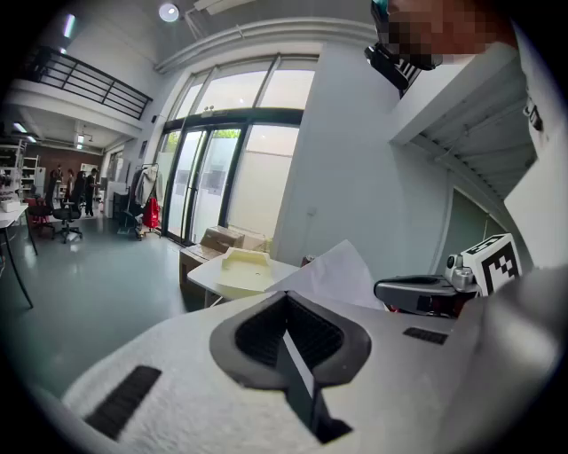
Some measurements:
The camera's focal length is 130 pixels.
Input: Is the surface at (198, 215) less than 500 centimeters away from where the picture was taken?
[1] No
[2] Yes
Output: 2
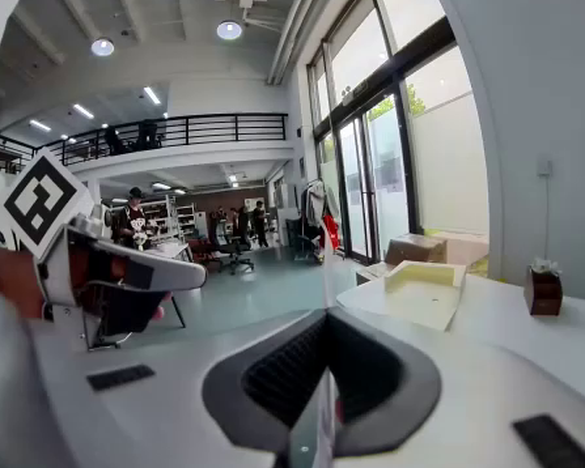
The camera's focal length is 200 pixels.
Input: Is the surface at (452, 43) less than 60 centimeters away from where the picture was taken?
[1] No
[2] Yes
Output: 1
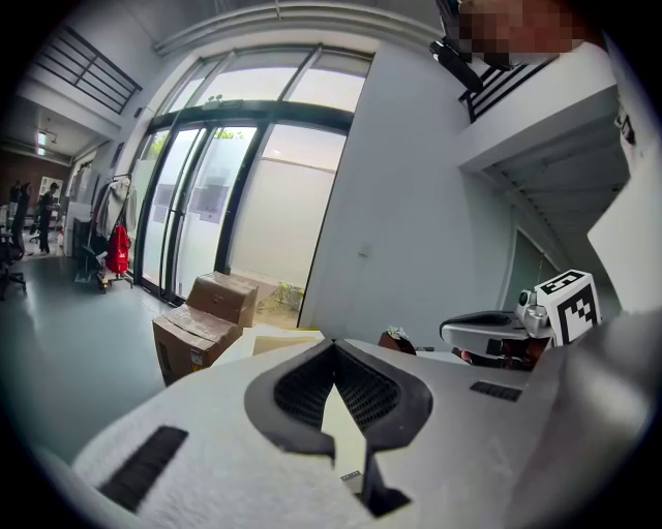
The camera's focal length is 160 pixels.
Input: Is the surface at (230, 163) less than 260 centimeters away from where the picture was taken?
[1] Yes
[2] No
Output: 1
